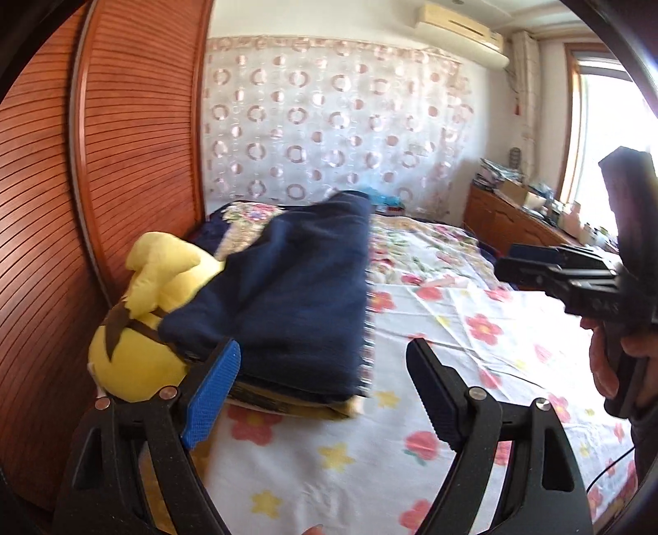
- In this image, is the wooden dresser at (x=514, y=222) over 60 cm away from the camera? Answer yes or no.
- Yes.
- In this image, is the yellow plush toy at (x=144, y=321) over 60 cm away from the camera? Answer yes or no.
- No.
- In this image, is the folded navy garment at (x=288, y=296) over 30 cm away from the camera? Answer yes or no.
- No.
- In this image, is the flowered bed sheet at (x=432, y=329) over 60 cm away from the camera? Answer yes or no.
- No.
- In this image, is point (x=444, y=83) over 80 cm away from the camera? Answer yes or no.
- Yes.
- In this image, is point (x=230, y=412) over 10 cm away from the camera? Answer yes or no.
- Yes.
